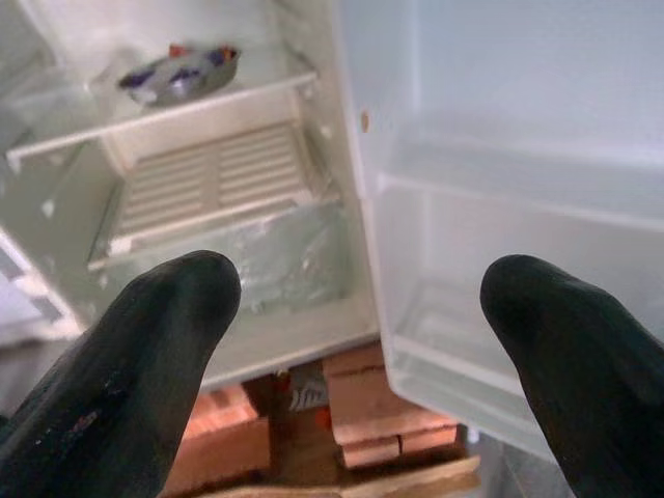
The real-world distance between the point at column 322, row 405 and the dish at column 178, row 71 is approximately 67 cm.
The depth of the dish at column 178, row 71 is 51 cm.
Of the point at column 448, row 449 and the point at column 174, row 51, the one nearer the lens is the point at column 174, row 51.
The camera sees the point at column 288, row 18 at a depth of 59 cm.
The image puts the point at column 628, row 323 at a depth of 7 cm.
